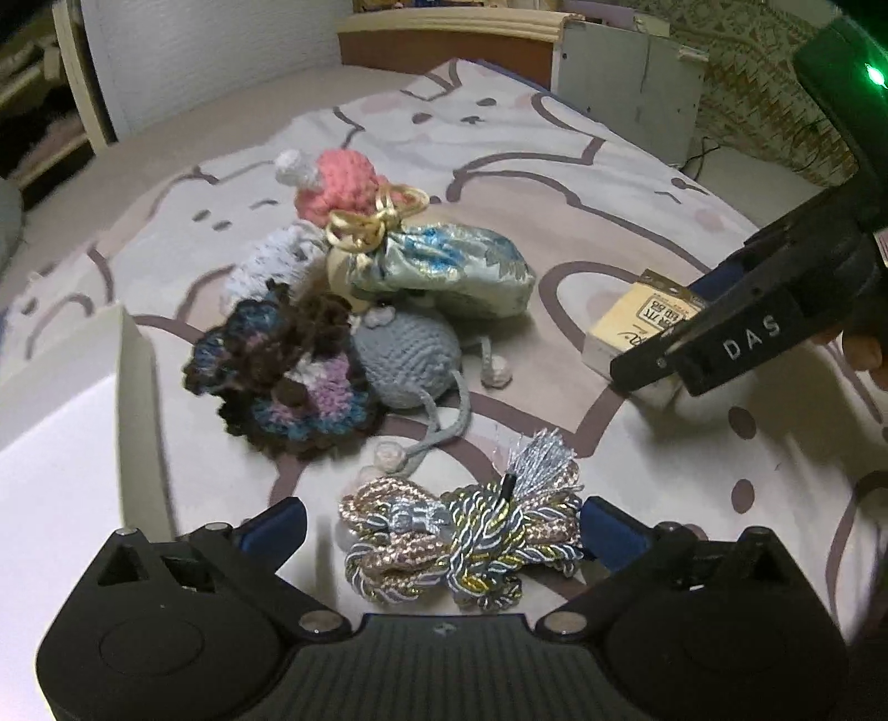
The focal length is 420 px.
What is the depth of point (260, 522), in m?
0.11
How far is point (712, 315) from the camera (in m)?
0.11
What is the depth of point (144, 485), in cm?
15.4
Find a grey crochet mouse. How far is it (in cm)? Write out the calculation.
Position in the image: (408, 351)
Endpoints: (377, 394), (463, 378)
Size in pixels = √((463 − 377)² + (394 − 378)²) = 87 px
Physical size ≈ 3.9 cm
Depth = focal length × physical size / size in pixels = 420 × 3.9 / 87 = 18.8 cm
